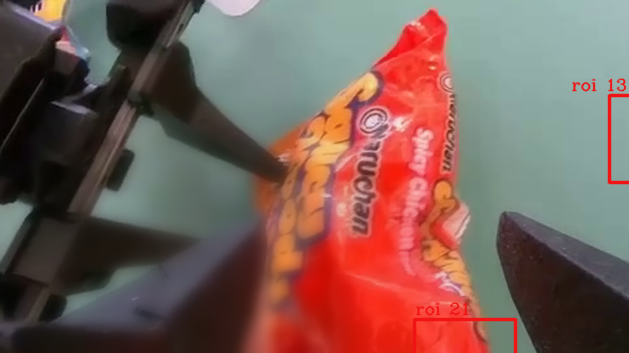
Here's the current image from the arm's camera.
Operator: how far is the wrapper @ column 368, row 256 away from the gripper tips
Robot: 0.7 in
